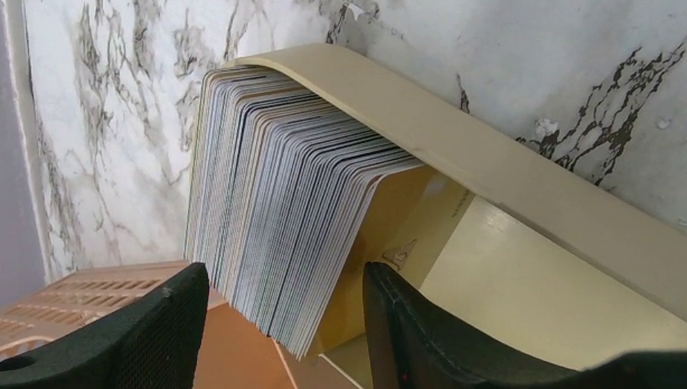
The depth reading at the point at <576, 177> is 14.3 cm.
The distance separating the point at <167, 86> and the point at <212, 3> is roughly 6.0 cm.
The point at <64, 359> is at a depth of 7.1 cm.
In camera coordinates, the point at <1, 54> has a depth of 35.7 cm.
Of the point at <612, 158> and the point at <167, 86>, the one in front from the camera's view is the point at <612, 158>.
